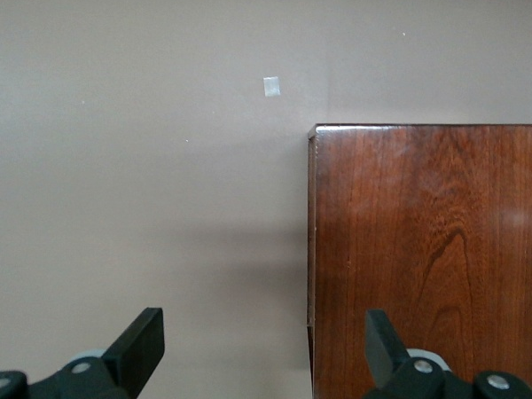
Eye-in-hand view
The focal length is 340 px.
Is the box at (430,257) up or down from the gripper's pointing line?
Down

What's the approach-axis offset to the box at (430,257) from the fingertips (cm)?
Approximately 21.2 cm

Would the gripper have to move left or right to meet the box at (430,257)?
Right

